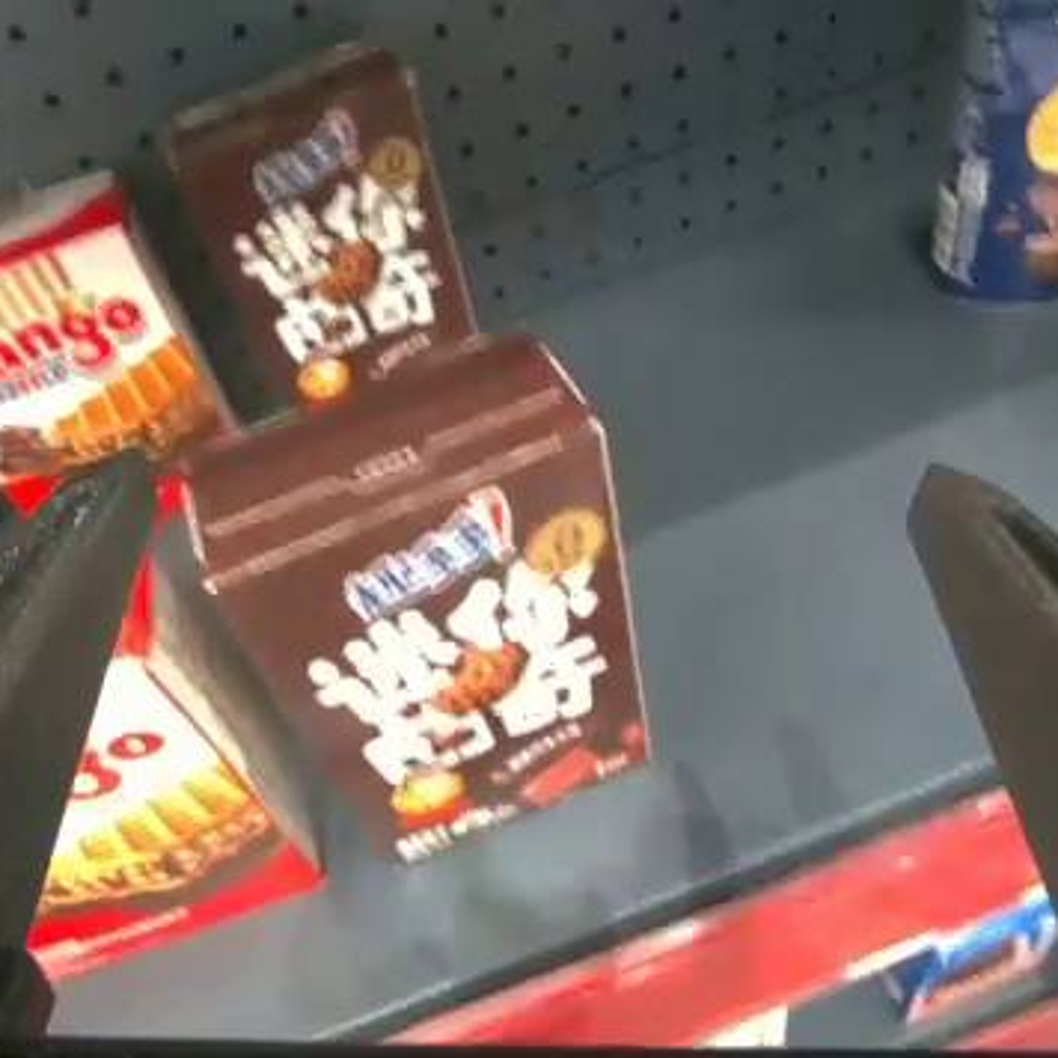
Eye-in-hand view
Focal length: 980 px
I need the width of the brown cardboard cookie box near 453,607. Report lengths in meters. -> 0.093
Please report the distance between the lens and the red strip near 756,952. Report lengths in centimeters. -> 29.6
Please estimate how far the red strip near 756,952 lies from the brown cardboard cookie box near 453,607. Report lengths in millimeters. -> 155
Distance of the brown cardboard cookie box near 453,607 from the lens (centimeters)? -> 23.5
